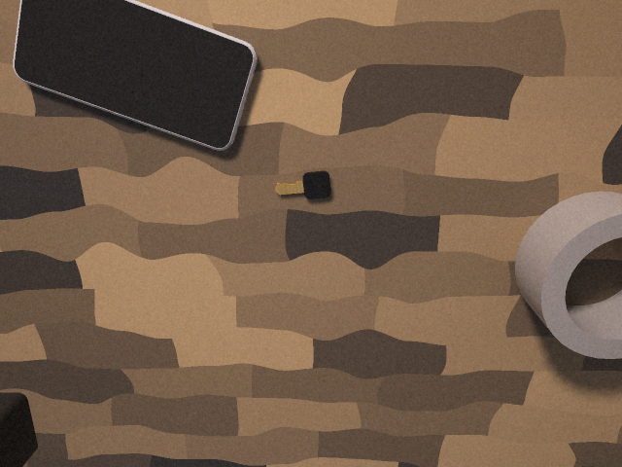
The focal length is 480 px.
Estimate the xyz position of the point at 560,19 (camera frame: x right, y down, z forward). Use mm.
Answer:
(158, -135, 304)

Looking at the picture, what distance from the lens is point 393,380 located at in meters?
0.40

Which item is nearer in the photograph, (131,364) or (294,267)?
(294,267)

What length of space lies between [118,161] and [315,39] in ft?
0.54

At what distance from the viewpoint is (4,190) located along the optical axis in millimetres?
358

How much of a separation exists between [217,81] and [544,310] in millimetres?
267

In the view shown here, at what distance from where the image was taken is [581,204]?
1.073ft

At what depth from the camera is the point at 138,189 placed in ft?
1.16

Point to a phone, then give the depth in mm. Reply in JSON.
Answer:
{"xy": [137, 65], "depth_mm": 316}

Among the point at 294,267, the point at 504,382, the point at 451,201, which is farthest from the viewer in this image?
the point at 504,382

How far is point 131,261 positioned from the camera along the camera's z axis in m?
0.37

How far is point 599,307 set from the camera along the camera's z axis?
0.36 meters

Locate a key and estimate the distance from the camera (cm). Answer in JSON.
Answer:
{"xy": [308, 186], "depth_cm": 34.4}

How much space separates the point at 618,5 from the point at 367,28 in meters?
0.16

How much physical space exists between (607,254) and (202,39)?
32.6 cm

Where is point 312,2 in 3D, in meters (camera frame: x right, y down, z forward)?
(0.001, -0.147, 0.306)

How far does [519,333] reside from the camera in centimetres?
38.3

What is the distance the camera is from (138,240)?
14.48 inches

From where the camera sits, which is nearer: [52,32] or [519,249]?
[52,32]
